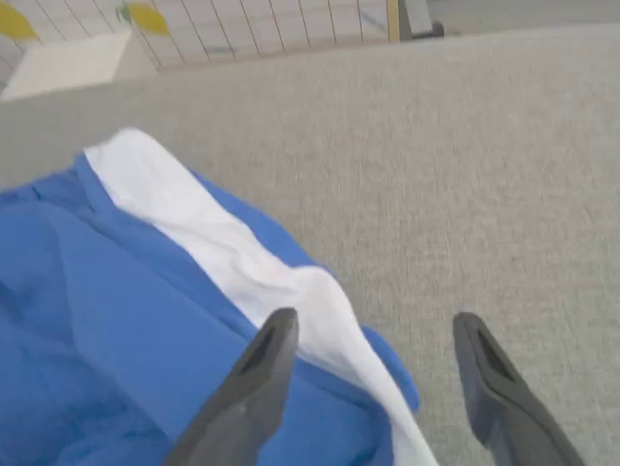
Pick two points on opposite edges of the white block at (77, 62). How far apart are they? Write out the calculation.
True size ~ 23.8 cm
Edges: (12, 74), (144, 51)
Size in the image = sqrt((144 - 12)**2 + (74 - 51)**2) = 134 px
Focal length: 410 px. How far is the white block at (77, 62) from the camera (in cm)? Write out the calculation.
Depth = focal length * true size / size in the image = 410 * 23.8 / 134 = 72.8 cm
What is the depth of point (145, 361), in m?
0.14
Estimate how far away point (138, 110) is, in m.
0.27
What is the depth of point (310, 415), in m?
0.13
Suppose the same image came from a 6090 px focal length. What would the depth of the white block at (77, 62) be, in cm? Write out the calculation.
Depth = focal length * true size / size in the image = 6090 * 23.8 / 134 = 1081.7 cm
